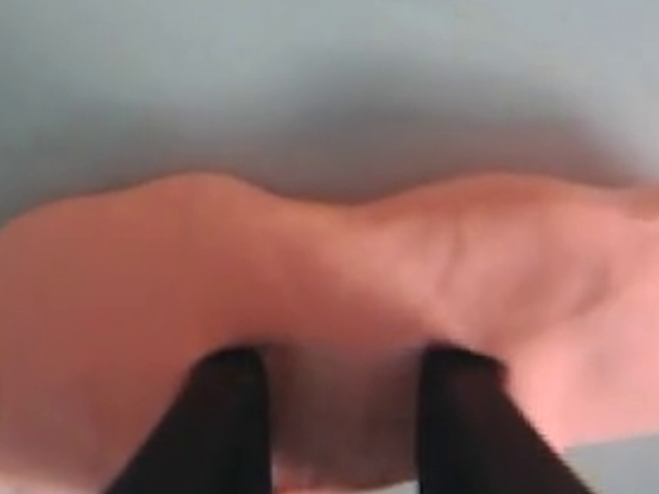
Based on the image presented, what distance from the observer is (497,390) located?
0.108 meters

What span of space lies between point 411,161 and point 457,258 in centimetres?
1.5

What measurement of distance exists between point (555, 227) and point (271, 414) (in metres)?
0.033

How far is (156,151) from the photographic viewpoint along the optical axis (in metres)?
0.120

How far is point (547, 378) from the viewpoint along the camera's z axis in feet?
0.365

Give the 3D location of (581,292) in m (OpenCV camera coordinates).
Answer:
(0.023, 0.004, 0.109)

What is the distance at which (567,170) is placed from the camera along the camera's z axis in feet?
0.388

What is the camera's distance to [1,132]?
0.121m

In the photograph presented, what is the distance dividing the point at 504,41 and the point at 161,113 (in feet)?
0.116

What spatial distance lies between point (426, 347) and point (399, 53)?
0.094 ft

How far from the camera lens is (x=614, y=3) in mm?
113

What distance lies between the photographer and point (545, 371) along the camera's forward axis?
4.36 inches

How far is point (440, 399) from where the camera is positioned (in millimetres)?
107

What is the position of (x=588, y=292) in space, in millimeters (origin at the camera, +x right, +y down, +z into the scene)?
(24, 4, 109)

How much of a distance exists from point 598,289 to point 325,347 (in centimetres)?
2.6

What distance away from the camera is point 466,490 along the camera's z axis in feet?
0.306

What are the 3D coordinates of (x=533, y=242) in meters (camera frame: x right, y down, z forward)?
(0.019, 0.000, 0.107)

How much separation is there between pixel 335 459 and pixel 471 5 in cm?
4.6
